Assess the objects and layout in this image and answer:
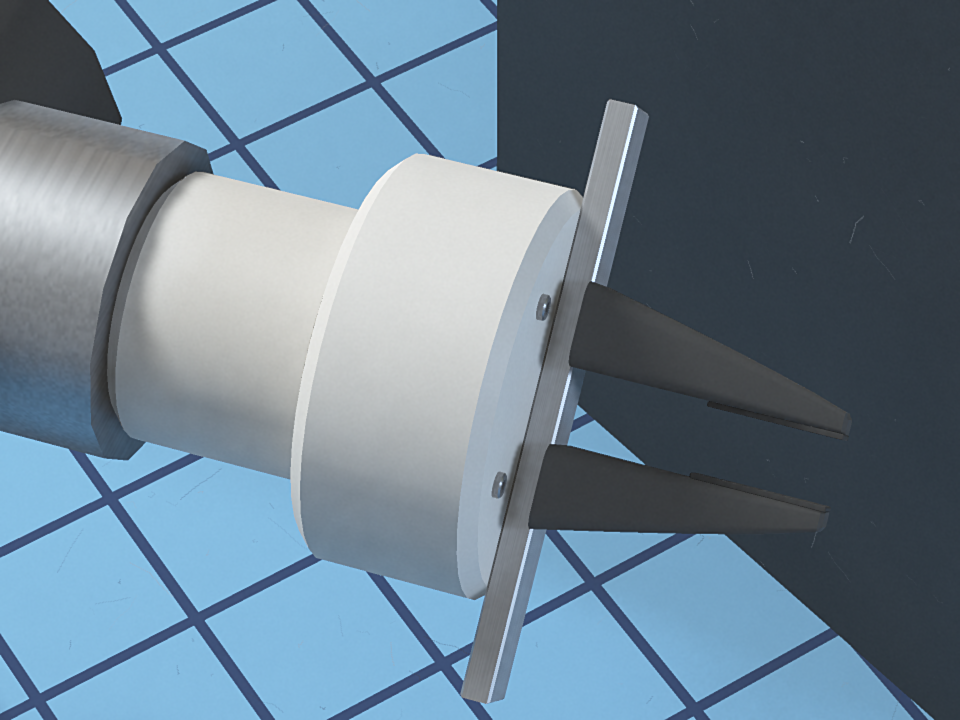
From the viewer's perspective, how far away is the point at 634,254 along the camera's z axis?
891mm

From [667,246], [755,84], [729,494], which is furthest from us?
[667,246]

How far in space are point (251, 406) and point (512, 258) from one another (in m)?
0.059

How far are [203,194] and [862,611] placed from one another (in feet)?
1.032

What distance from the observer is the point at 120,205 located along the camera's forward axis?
24.89 inches

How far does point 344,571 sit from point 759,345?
0.142m

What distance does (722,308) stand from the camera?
2.851 ft

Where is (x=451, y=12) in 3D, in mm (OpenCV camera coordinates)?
(-9, -111, 1066)

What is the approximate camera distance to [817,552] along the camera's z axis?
89.9 cm

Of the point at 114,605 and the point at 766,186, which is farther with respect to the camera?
the point at 114,605

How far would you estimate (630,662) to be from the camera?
35.79 inches

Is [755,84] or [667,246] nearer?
[755,84]

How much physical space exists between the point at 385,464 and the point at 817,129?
0.215 meters

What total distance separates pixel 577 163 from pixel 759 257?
0.232 feet

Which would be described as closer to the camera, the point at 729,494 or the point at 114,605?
the point at 729,494

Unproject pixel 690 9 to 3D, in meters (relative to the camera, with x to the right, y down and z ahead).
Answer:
(0.051, -0.084, 0.804)

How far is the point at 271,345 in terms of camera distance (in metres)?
0.626

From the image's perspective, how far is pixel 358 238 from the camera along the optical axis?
61.5 centimetres

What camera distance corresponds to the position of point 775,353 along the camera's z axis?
2.821ft

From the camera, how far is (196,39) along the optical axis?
41.69 inches

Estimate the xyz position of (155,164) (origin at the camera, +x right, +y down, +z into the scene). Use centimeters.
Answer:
(-6.2, -3.7, 63.9)

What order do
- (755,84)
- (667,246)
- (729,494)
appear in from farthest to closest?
(667,246)
(755,84)
(729,494)

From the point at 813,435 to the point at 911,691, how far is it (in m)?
0.082
